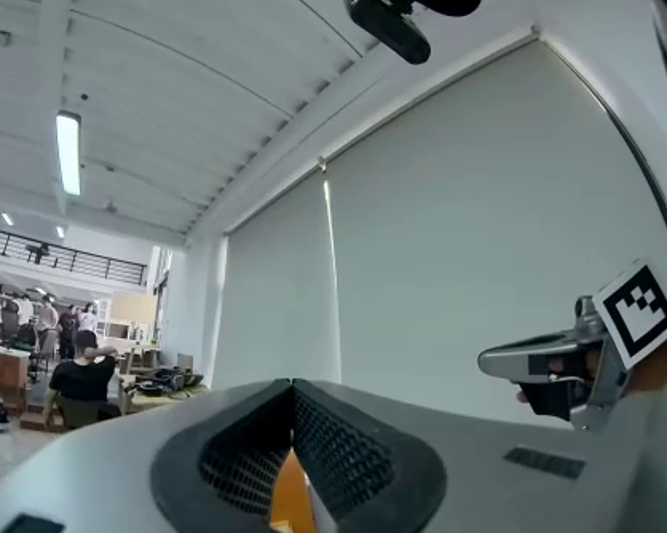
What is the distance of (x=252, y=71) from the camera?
1.287 meters

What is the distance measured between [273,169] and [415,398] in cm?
198.4

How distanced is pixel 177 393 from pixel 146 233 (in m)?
2.511

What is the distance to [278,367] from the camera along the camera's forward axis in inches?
69.22

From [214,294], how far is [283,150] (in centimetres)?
174.8

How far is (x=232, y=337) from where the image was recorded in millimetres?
2262

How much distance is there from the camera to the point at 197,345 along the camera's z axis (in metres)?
2.420

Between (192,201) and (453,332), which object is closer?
(453,332)

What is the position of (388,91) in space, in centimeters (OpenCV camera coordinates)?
(39.4, -111.6, 136.9)

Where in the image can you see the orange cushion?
(299, 524)

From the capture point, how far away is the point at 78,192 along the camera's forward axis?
152.1 centimetres

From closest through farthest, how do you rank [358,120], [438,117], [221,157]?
[438,117], [358,120], [221,157]

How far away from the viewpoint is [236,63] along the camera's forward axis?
1.200 metres

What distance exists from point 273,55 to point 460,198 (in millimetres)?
1417

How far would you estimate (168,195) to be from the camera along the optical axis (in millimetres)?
2379

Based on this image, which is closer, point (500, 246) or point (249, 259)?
point (500, 246)

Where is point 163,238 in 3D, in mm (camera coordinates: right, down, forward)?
(-2508, -409, 3030)

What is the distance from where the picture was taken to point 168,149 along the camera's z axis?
1.746 m
